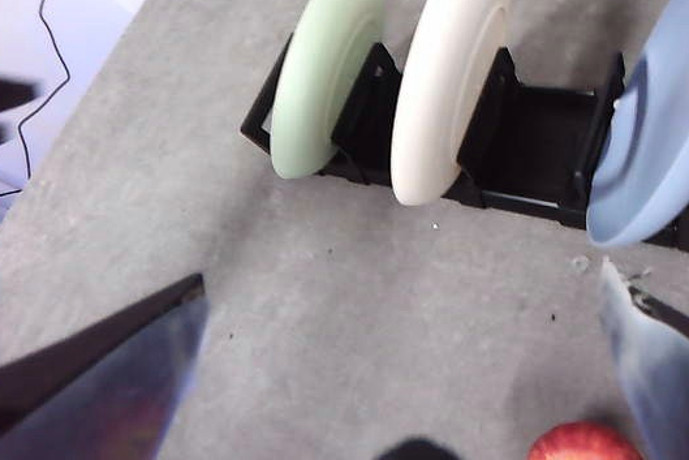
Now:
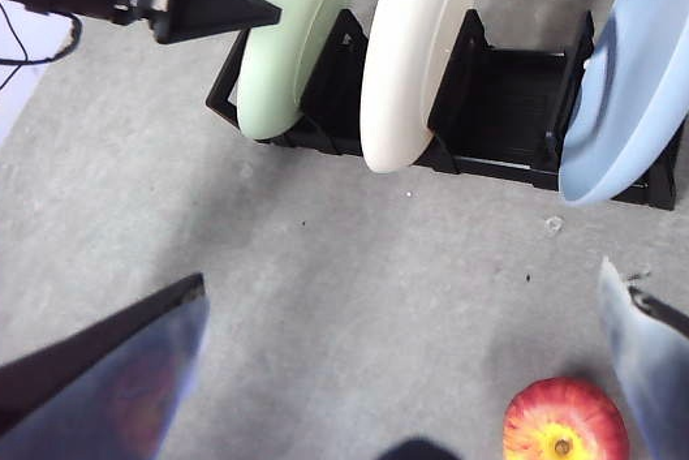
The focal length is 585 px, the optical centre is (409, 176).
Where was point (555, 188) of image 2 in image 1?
[583, 227]
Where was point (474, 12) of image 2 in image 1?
[506, 50]
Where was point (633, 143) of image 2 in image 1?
[664, 190]
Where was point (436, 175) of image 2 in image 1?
[463, 208]
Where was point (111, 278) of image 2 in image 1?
[140, 296]
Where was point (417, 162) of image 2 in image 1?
[445, 195]
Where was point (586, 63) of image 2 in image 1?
[616, 103]
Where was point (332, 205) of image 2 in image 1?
[359, 234]
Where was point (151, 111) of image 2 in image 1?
[186, 134]
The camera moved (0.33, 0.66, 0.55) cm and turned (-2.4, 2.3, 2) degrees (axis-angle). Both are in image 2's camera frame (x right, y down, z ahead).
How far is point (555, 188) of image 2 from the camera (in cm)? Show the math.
Same point in image 1: (583, 227)
Lens distortion: small
Without the rotation = (583, 227) rotated by (2.4, -2.3, -2) degrees = (559, 196)
Shift in y = 196 - 188 = 8 px, too small to triangulate
Depth ≈ 44.5 cm
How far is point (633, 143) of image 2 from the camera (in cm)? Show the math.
Same point in image 1: (664, 190)
Lens distortion: small
Without the rotation = (664, 190) rotated by (2.4, -2.3, -2) degrees = (636, 157)
Shift in y = 157 - 143 = 14 px
Pixels from centre = 157 - 176 = -19 px
Depth = (focal length * move down - pixels from centre * move ahead) / shift = (585 * 0.66 - (-19) * 0.55) / 14 = (386.1 - (-10.45)) / 14 = 396.55 / 14 = 28.3 cm
